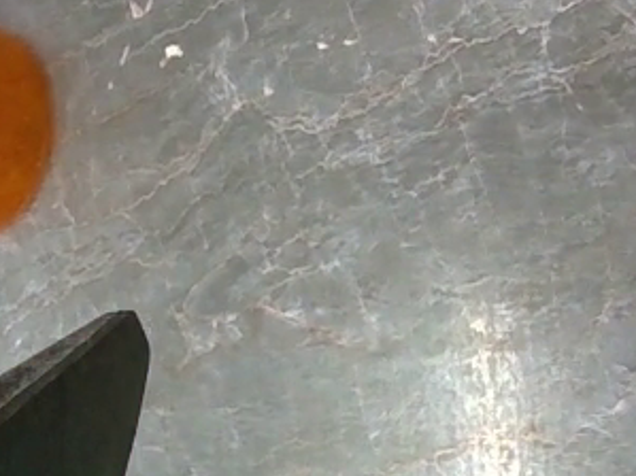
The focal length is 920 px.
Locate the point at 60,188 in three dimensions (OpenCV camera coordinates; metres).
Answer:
(-0.101, -0.020, 0.375)

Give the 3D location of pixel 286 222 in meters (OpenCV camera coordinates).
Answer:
(-0.010, -0.006, 0.320)

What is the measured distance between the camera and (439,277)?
0.952ft

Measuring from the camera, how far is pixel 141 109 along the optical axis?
1.163 feet

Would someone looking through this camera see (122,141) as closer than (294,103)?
No

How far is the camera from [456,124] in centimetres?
28.8

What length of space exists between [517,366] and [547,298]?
0.023 metres

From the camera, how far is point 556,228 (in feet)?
0.887

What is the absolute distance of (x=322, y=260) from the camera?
31.3 cm

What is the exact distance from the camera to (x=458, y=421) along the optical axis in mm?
286

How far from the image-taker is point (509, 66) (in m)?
0.279

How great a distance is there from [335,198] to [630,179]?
0.099 meters

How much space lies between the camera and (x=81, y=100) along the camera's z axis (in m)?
0.371

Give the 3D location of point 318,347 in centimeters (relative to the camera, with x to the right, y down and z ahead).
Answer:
(0.1, 3.7, 31.3)

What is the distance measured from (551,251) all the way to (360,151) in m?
0.074

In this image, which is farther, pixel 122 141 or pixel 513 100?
pixel 122 141

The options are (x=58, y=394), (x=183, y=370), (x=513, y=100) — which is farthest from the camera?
(x=183, y=370)

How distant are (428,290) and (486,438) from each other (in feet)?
0.163

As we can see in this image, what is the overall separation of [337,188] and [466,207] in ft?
0.156

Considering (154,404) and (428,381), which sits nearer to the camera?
(428,381)

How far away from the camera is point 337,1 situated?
31.1 centimetres

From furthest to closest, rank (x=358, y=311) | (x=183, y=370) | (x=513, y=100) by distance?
1. (x=183, y=370)
2. (x=358, y=311)
3. (x=513, y=100)

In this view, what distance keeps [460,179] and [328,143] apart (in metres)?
0.050
